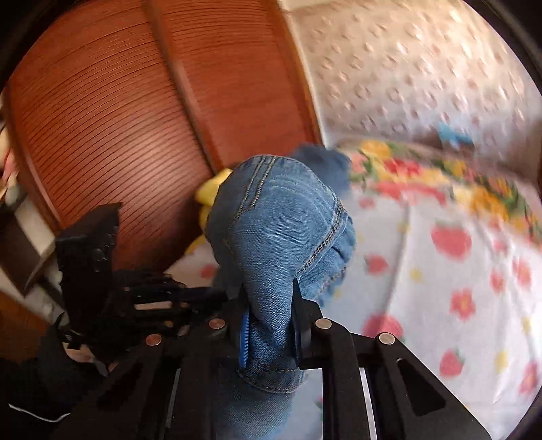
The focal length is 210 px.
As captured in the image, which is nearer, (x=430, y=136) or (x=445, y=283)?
(x=445, y=283)

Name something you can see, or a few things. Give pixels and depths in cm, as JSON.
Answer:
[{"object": "wooden headboard", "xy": [112, 118], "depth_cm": 52.0}]

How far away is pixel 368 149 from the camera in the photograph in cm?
122.0

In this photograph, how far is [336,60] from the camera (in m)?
1.475

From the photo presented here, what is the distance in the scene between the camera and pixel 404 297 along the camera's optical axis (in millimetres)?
294

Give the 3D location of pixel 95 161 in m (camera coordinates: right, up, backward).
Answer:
(-0.600, 0.245, -0.524)

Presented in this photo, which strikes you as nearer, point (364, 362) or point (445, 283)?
point (364, 362)

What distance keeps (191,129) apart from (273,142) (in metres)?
0.457

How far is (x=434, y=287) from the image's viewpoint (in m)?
0.279

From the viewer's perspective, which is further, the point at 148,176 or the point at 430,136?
the point at 430,136

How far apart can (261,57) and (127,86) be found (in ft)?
2.246

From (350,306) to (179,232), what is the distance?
29.59 inches

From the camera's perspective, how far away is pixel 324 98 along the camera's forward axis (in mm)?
1878

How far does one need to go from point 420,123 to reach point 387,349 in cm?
208.7

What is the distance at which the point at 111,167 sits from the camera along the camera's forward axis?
0.578m

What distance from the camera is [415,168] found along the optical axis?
3.104 feet

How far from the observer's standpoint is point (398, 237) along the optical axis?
0.387 m

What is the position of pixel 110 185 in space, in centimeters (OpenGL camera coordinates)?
(-56.2, 16.6, -59.5)
